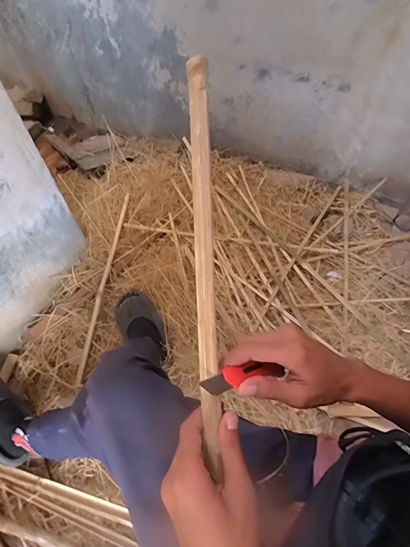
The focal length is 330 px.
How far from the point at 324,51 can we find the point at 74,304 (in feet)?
3.620

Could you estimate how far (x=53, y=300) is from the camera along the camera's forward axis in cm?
105.3

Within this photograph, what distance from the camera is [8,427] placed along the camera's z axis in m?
0.811

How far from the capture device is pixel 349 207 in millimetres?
1230

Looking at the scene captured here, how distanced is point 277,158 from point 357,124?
0.307 m

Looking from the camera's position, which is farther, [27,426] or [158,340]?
[158,340]

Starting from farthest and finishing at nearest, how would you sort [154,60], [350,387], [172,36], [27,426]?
[154,60], [172,36], [27,426], [350,387]

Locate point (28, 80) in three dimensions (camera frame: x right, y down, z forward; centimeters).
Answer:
(-84.0, -91.7, 154.7)

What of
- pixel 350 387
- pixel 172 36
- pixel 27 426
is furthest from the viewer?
pixel 172 36

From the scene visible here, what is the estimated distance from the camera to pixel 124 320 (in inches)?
37.66

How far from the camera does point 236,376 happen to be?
0.327 metres

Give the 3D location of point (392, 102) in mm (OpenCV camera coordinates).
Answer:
(590, -537, 1022)

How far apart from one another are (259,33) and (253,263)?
732mm

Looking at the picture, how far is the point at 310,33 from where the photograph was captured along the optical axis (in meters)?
0.977

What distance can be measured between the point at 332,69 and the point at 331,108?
12.3 centimetres

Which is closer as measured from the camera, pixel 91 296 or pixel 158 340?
pixel 158 340

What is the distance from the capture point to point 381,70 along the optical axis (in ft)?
3.125

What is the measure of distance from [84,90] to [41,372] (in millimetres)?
1255

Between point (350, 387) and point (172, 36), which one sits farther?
point (172, 36)

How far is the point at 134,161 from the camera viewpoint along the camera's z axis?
1327 millimetres

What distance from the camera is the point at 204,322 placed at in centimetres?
32.0

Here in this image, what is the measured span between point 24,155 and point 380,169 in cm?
119.3

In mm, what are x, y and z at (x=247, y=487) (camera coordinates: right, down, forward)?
(38, 187, 285)
